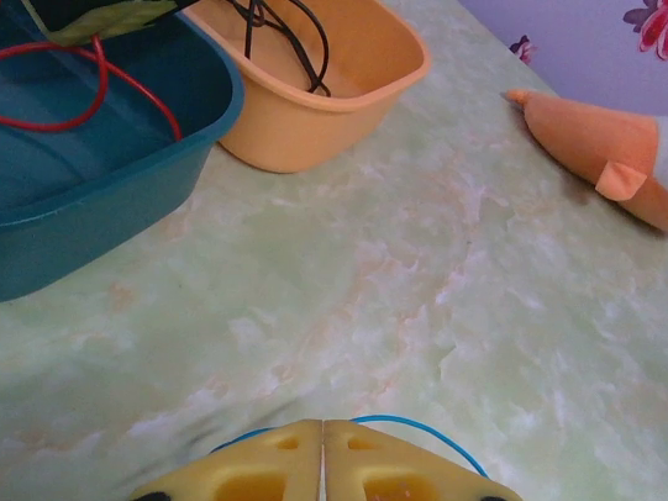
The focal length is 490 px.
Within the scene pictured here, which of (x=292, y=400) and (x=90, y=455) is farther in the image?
(x=292, y=400)

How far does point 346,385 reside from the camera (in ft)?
0.736

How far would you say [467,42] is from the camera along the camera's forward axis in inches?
22.15

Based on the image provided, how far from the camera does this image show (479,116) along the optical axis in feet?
1.503

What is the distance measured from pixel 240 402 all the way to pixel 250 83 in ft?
0.486

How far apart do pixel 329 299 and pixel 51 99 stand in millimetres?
177

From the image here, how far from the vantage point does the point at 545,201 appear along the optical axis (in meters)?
0.412

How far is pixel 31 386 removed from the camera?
168mm

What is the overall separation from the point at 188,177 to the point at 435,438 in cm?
16.5

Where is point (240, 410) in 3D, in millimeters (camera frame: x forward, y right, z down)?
(196, -39, 66)

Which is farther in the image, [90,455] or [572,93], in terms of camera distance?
[572,93]

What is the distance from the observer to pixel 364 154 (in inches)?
13.51

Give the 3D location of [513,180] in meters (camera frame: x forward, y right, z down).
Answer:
(0.410, 0.149, -0.058)

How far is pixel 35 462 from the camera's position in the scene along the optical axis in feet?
0.510

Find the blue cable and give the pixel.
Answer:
(392,418)

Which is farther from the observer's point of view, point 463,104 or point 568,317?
point 463,104

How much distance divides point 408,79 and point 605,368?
220mm

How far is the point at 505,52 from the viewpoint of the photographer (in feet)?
1.963
